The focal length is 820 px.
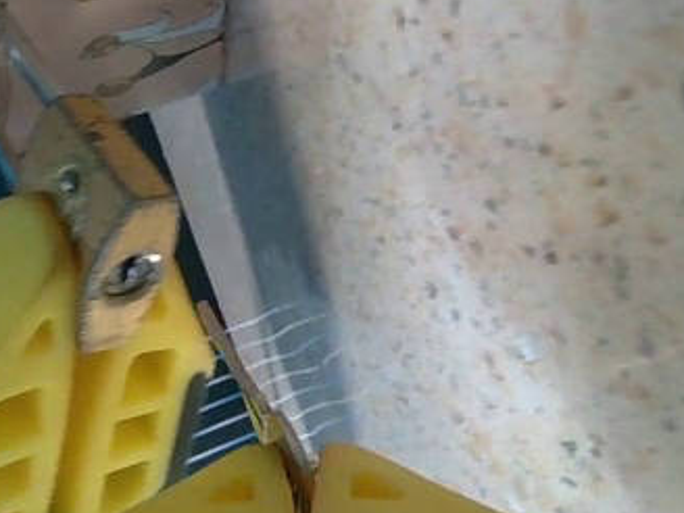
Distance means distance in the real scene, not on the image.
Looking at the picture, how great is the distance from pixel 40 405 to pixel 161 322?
22 mm

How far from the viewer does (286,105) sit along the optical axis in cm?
18.9

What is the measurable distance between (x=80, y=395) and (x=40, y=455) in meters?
0.011

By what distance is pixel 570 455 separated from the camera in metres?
0.111

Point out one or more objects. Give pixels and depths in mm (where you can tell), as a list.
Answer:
- tiny thin grey-silver key [267, 403]
- keyhole [130, 274]: 116 mm

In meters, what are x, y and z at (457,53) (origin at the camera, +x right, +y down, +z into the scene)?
(0.014, -0.024, 0.097)

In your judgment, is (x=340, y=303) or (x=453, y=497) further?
(x=340, y=303)

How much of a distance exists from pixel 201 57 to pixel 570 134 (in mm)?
162

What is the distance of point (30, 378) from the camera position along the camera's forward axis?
0.115 m

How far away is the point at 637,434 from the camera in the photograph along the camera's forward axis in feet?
0.303

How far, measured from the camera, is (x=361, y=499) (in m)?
0.081

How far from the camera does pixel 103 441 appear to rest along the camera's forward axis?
0.135 meters

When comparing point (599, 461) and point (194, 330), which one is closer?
point (599, 461)

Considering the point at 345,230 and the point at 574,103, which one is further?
the point at 345,230

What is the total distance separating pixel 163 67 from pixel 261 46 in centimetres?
4.0

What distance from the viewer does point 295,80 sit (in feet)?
0.565

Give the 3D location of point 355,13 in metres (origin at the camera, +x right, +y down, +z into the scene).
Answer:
(0.002, -0.038, 0.124)

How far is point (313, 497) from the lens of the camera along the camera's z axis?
80 mm
